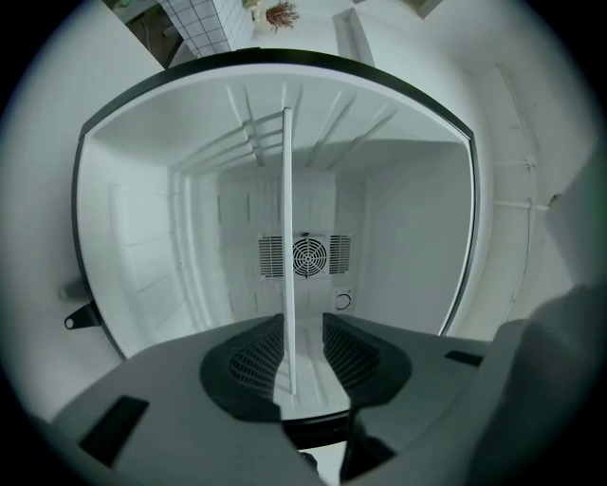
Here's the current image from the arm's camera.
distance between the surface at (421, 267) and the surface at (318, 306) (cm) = 24.0
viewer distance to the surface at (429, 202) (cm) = 15.6
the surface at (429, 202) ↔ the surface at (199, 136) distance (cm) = 29.7
